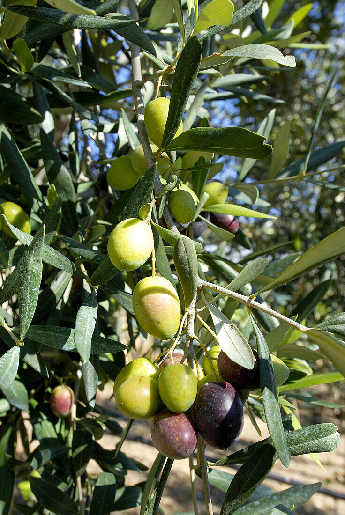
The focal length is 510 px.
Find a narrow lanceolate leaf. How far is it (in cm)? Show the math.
Position in the image: (271, 397)
Edges: (251, 315), (284, 465)
Size in the image = sqrt((284 - 251)^2 + (465 - 315)^2) = 154 px
Physical size ≈ 5.7 cm
Distance = focal length * physical size / size in the image = 510 * 5.7 / 154 = 18.9 cm
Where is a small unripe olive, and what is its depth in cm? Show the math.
Position in the image: (156, 307)
Edges: (147, 277), (167, 339)
Size in the image = sqrt((167 - 147)^2 + (339 - 277)^2) = 65 px
Physical size ≈ 2.4 cm
Distance = focal length * physical size / size in the image = 510 * 2.4 / 65 = 18.8 cm
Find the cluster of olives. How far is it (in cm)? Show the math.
Position in the image: (190, 400)
Edges: (117, 404), (286, 379)
Size in the image = sqrt((286 - 117)^2 + (404 - 379)^2) = 171 px
Physical size ≈ 6.4 cm
Distance = focal length * physical size / size in the image = 510 * 6.4 / 171 = 19.1 cm
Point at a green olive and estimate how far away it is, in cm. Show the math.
Position in the image: (130, 244)
Edges: (120, 269), (139, 219)
Size in the image = sqrt((139 - 120)^2 + (269 - 219)^2) = 53 px
Physical size ≈ 1.9 cm
Distance = focal length * physical size / size in the image = 510 * 1.9 / 53 = 18.3 cm
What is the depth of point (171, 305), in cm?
18.8
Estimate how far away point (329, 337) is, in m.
0.192
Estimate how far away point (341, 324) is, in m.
0.197
